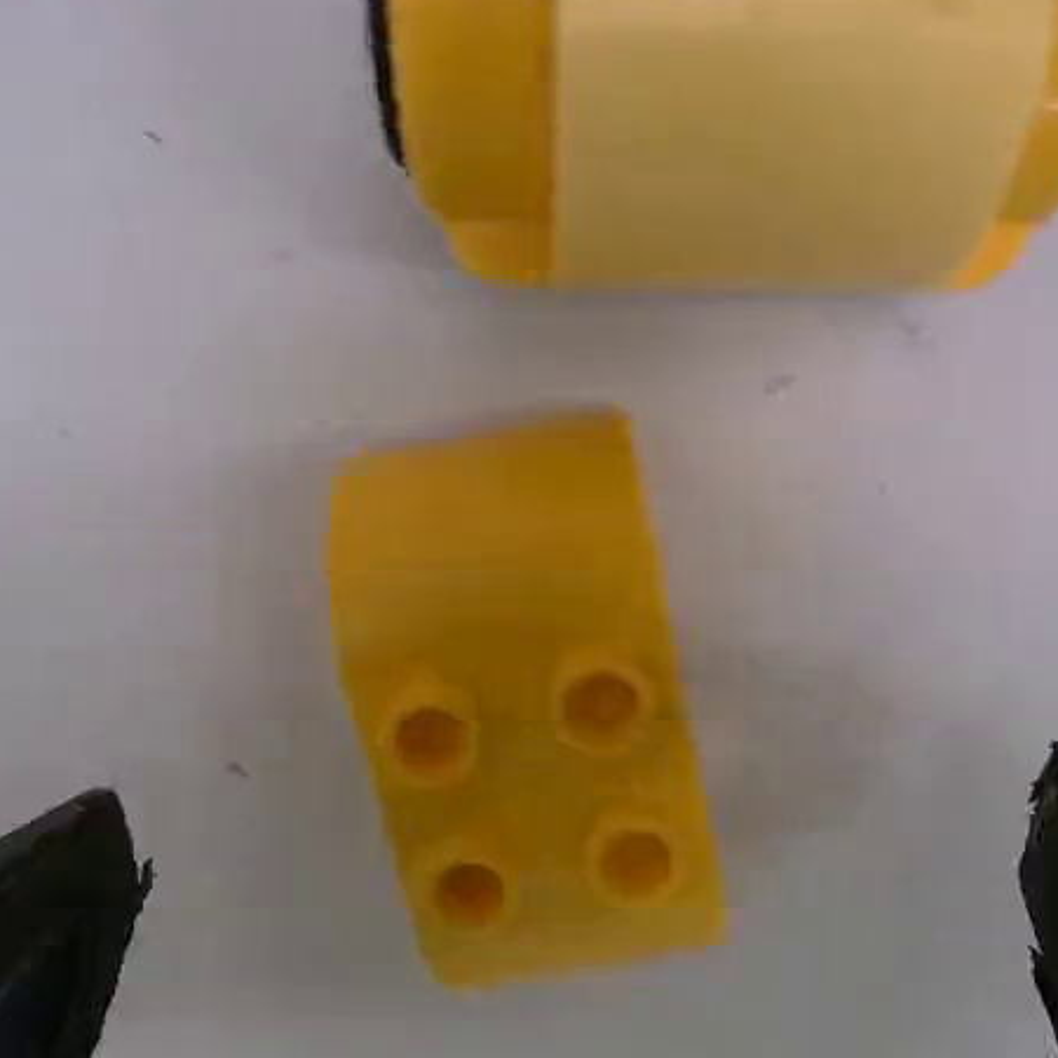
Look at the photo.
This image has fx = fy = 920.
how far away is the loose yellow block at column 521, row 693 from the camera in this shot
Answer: about 0.087 m
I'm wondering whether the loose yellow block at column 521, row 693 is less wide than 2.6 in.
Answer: yep
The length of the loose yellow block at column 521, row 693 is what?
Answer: about 0.057 m
